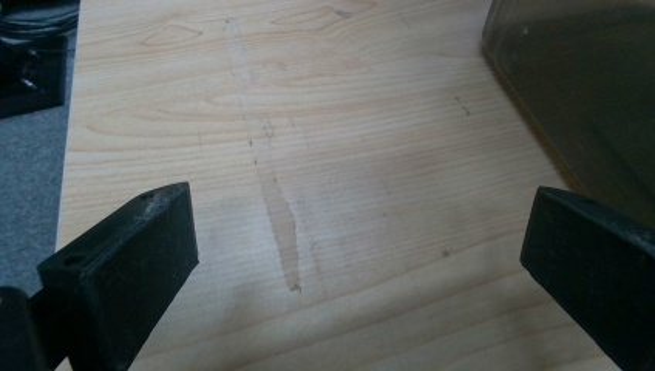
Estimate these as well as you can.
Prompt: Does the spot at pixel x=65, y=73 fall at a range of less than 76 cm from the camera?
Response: no

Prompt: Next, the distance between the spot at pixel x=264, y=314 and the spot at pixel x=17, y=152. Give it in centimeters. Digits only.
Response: 110.2

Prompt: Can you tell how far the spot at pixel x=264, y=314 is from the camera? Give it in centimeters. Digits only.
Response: 11.0

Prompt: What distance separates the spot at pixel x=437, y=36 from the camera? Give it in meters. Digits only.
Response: 0.180

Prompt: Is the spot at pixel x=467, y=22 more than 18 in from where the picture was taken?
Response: no

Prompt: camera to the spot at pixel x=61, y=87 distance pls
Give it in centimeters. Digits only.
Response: 95.9

